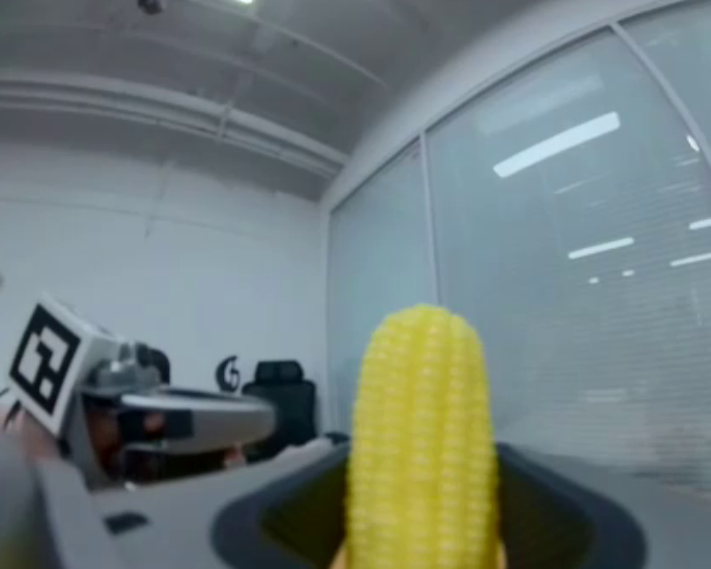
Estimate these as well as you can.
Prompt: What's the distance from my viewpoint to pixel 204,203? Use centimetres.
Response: 203.4 cm

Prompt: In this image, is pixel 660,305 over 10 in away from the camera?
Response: yes

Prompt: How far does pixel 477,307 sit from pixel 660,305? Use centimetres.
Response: 62.3 cm

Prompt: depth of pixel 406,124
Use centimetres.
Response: 155.6 cm

